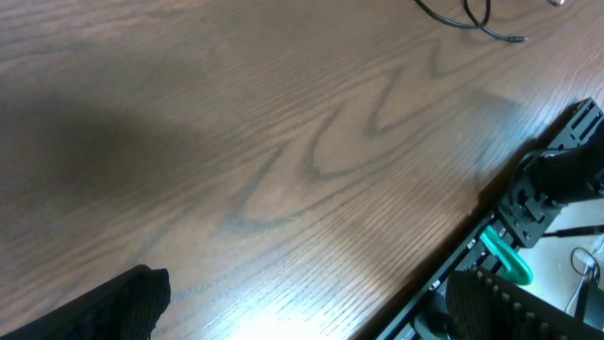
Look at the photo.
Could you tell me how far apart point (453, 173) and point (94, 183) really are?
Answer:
Estimated: 15.5 inches.
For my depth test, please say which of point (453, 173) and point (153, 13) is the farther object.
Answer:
Point (453, 173) is further away.
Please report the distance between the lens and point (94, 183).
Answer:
Estimated at 11.4 inches.
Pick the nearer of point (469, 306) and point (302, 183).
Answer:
I'd say point (469, 306).
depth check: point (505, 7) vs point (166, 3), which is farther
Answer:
Point (505, 7), by depth.
